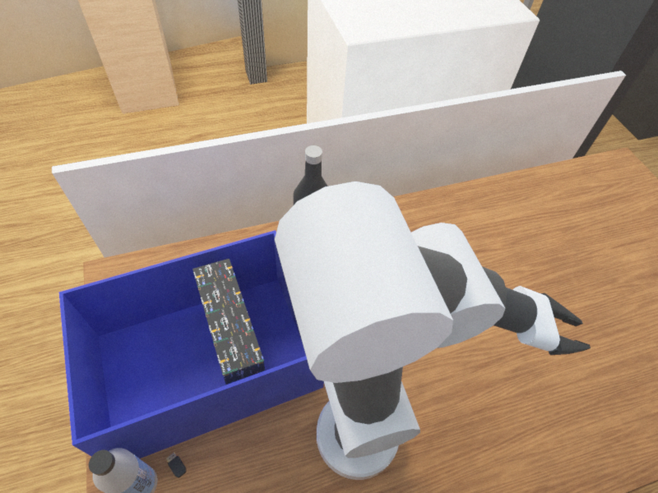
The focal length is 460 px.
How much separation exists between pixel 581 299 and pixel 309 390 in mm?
626

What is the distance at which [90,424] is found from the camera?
71.5 cm

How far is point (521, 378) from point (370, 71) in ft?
3.365

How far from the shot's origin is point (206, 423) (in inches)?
30.72

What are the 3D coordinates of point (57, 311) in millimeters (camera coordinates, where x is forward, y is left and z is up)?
(1853, 1088, -262)

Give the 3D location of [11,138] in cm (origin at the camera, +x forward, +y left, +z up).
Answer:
(241.3, 165.6, 56.3)

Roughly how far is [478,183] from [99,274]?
932mm

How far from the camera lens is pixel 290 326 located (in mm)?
940

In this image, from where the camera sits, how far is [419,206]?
114.9cm

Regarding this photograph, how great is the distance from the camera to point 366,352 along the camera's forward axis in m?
0.331

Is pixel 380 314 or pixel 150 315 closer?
pixel 380 314

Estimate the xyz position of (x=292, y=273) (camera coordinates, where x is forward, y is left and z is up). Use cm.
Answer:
(35.1, 2.8, -2.0)

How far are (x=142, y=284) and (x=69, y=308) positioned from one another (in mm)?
121

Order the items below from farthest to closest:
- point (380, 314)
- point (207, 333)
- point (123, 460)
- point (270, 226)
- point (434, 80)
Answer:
point (434, 80)
point (270, 226)
point (207, 333)
point (123, 460)
point (380, 314)

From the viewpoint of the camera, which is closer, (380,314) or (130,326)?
(380,314)

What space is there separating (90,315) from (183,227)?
42.3 centimetres

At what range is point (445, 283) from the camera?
1.470 feet

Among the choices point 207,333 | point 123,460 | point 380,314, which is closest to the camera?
point 380,314

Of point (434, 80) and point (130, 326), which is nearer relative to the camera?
point (130, 326)

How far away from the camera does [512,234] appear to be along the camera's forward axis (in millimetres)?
1111

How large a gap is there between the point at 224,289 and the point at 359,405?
0.365 meters

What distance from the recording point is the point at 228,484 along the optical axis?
0.771m

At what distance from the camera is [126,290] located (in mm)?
832
